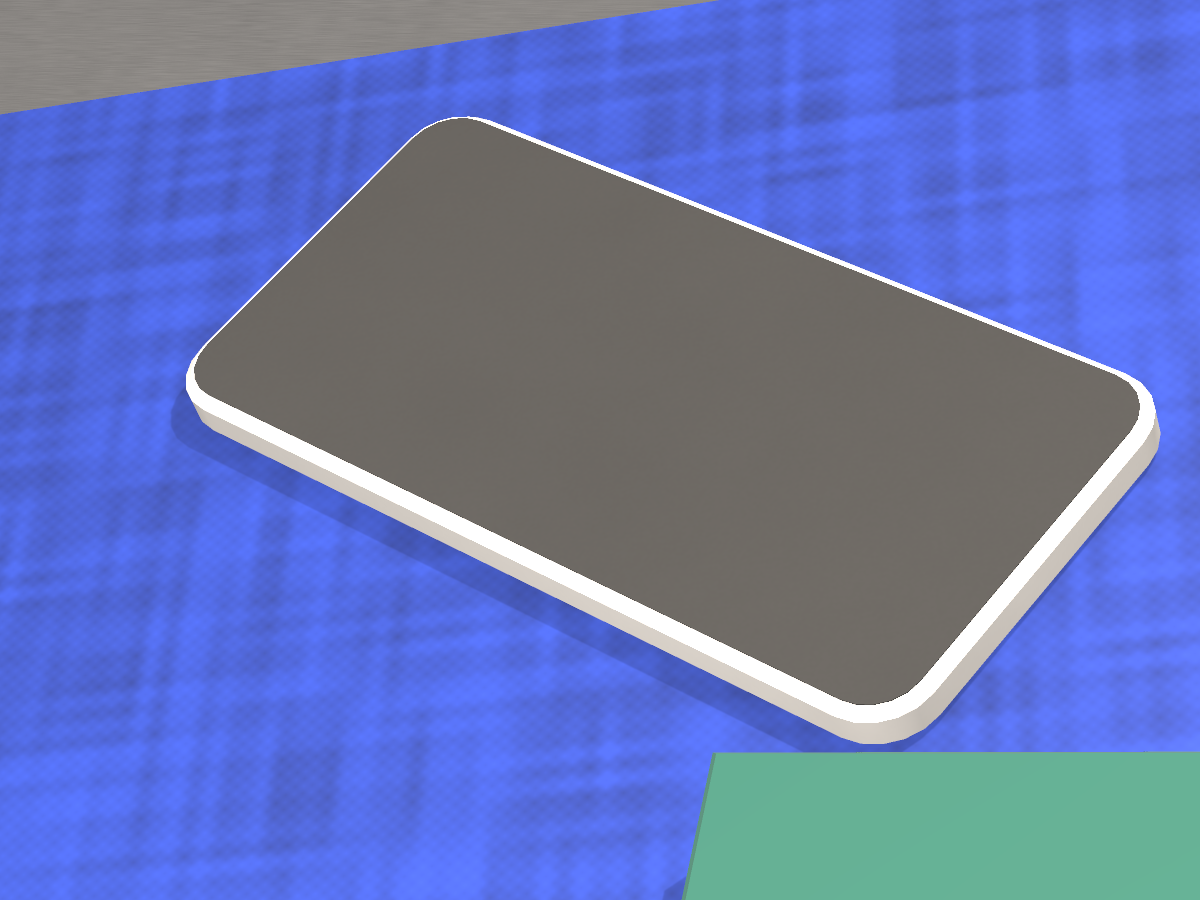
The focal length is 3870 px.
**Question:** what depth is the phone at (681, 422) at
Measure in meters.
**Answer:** About 0.597 m from the camera.

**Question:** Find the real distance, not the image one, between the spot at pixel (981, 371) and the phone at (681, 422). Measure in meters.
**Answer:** approx 0.047 m

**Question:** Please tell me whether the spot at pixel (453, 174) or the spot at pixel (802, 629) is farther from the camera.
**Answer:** That's the spot at pixel (453, 174).

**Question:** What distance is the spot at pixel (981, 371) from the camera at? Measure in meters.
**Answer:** I'd estimate 0.588 m.

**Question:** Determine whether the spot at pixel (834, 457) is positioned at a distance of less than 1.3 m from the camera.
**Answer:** yes

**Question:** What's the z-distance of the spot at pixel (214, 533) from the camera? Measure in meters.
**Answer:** Maybe 0.618 m.

